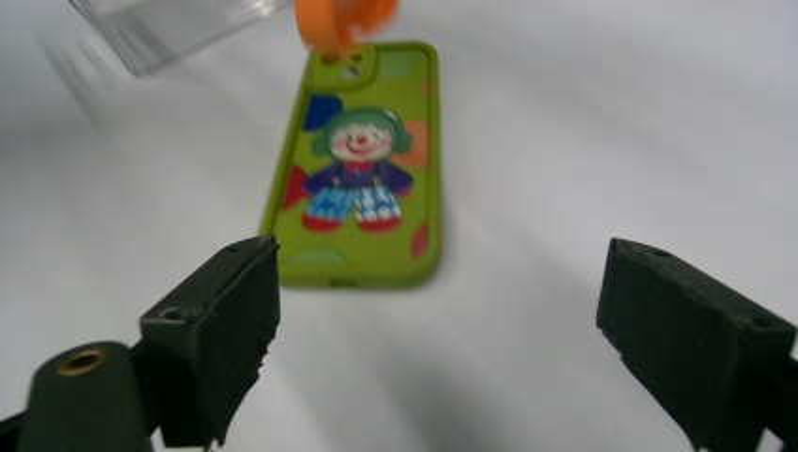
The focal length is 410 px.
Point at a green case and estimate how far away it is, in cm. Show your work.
Location: (352, 209)
Opposite edges: (279, 163), (439, 163)
Size in pixels = 439 - 279 = 160 px
Actual size ≈ 7.4 cm
Depth = focal length × actual size / size in pixels = 410 × 7.4 / 160 = 19.0 cm
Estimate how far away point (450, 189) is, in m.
0.189
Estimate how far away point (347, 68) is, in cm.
22.6
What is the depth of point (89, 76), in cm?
26.7
